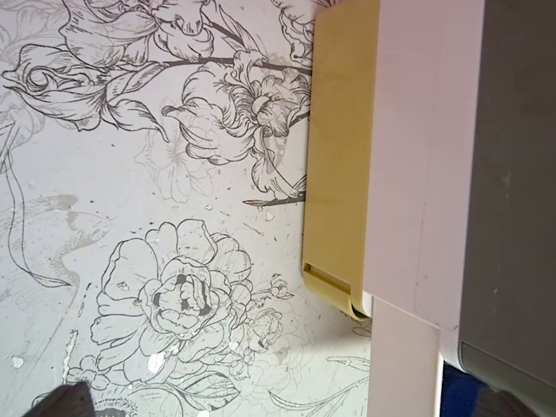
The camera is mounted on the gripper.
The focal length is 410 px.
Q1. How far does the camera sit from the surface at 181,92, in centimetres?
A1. 26.5

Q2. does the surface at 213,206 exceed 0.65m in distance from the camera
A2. No

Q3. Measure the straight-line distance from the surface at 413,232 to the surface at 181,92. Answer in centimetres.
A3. 16.5

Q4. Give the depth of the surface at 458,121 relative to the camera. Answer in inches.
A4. 7.5

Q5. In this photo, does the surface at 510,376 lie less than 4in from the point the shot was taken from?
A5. No

